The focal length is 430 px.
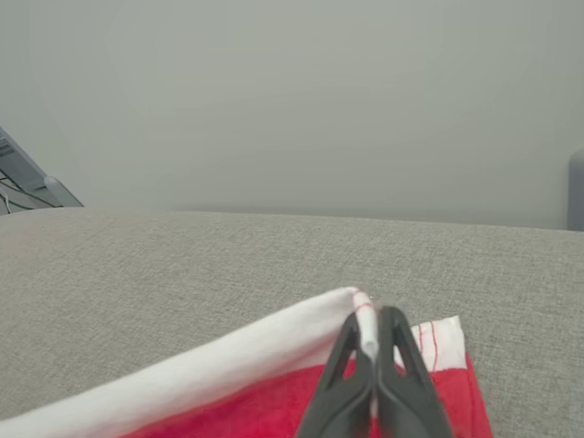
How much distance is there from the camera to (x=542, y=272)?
0.162 meters

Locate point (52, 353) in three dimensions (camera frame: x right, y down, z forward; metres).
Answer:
(-0.128, 0.073, 0.246)

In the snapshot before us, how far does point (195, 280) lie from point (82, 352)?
0.222 feet

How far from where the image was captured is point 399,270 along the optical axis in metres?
0.198

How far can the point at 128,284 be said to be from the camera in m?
0.284

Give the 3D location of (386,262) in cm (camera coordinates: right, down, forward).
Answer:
(4.6, 2.1, 20.7)

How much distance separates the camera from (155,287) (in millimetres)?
271

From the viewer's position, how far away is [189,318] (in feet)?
0.760

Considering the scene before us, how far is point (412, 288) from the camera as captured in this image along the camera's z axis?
184mm

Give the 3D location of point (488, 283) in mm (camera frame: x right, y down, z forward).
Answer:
(83, 26, 168)

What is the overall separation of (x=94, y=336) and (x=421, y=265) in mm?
180

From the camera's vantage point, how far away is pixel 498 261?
7.00 inches

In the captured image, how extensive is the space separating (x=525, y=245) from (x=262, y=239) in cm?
15.3

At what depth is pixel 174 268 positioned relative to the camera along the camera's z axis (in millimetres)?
281

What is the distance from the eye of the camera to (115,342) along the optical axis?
236 mm
